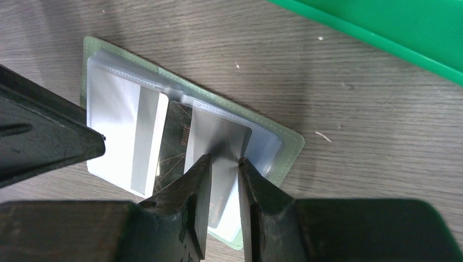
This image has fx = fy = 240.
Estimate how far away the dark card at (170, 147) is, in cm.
16.6
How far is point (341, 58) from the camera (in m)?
0.11
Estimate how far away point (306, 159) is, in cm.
13.8
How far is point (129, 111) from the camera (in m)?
0.16
